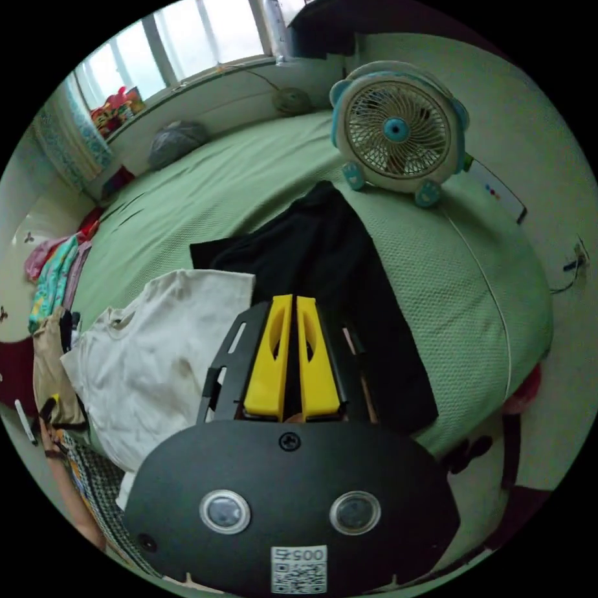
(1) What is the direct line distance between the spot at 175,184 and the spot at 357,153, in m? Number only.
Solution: 0.724
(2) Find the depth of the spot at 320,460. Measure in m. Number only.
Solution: 0.038
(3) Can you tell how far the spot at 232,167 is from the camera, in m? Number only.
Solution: 0.511
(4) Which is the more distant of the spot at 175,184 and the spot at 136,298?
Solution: spot at 175,184
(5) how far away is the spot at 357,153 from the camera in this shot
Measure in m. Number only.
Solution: 0.303
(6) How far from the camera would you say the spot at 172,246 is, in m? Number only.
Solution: 0.369
